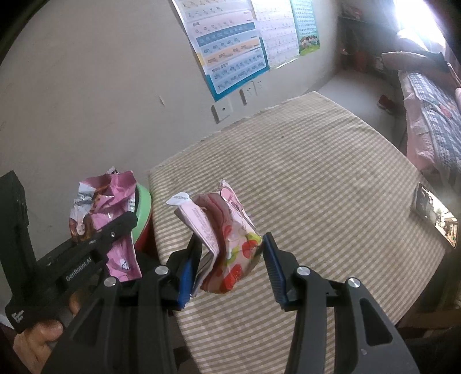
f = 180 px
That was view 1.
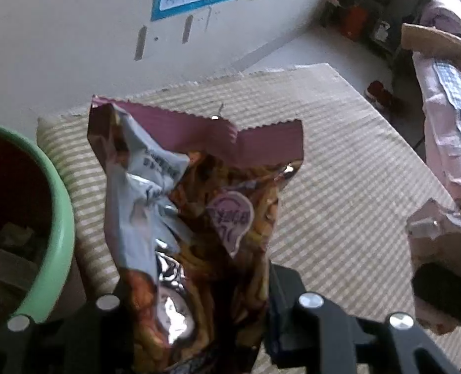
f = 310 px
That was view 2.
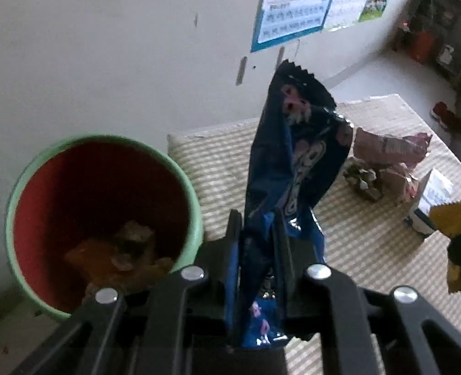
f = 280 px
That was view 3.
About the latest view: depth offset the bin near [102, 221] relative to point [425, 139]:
6.5 cm.
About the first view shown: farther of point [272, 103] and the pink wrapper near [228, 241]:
Point [272, 103].
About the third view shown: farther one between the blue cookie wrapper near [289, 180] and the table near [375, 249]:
The table.
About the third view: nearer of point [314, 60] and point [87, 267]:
Point [87, 267].
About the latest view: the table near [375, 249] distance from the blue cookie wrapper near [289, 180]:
29.0 cm.
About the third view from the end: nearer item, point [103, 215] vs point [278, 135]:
Point [103, 215].
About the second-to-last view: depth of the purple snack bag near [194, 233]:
9.0 cm.
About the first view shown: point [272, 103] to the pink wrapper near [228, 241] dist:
100.4 cm.
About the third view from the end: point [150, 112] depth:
49.6 cm.
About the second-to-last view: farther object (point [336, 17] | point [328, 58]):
Point [336, 17].
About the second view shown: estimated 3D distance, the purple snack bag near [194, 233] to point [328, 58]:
193.5 cm.
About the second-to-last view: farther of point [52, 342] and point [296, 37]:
Point [296, 37].
